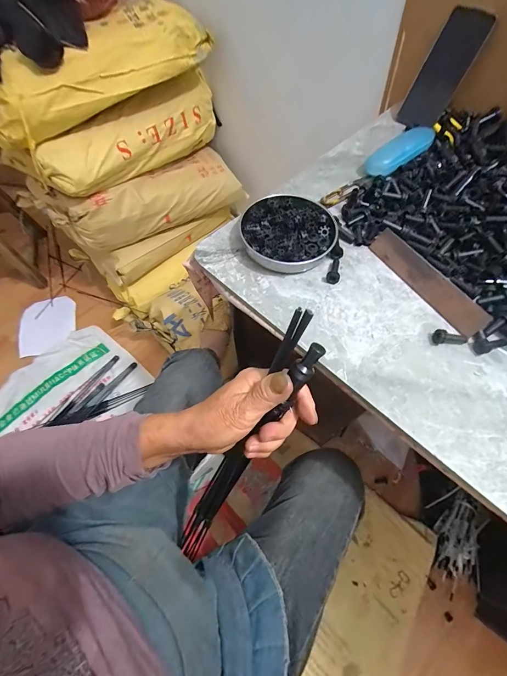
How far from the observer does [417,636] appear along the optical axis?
0.873 m

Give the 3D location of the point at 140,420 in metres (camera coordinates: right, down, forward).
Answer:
(-0.109, 0.079, 0.295)

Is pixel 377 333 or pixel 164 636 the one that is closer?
pixel 164 636

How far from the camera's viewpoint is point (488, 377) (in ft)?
1.188

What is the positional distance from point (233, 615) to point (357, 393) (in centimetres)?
31.8

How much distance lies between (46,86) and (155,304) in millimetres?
650

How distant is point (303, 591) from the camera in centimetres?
40.4

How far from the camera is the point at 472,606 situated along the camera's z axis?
2.821ft

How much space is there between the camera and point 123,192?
3.239 ft

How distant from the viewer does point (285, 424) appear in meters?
0.278

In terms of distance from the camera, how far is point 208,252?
1.517 feet

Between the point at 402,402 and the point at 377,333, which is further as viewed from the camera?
the point at 377,333

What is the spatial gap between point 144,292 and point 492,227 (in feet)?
3.699

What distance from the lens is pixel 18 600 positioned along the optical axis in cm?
19.6

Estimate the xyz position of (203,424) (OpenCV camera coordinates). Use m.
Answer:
(-0.044, 0.076, 0.268)

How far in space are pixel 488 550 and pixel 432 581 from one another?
0.194m

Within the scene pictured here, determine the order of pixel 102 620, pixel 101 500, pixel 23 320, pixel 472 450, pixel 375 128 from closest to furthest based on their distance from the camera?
pixel 102 620
pixel 472 450
pixel 101 500
pixel 375 128
pixel 23 320

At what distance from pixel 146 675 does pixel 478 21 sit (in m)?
0.938

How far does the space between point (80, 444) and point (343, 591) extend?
97.4 cm

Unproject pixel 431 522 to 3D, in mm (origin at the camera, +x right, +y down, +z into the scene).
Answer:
(548, 570, 944)

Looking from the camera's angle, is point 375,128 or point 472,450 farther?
point 375,128

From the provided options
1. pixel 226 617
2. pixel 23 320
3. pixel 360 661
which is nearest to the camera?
pixel 226 617

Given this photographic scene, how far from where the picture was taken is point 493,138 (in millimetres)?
513
